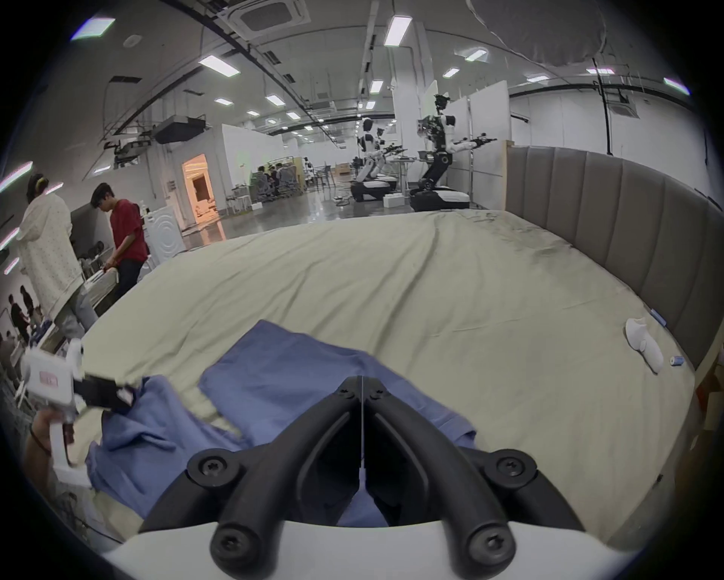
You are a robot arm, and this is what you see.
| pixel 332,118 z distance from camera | 549 centimeters |
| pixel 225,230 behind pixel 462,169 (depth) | 80 centimeters |
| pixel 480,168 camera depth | 246 centimeters |
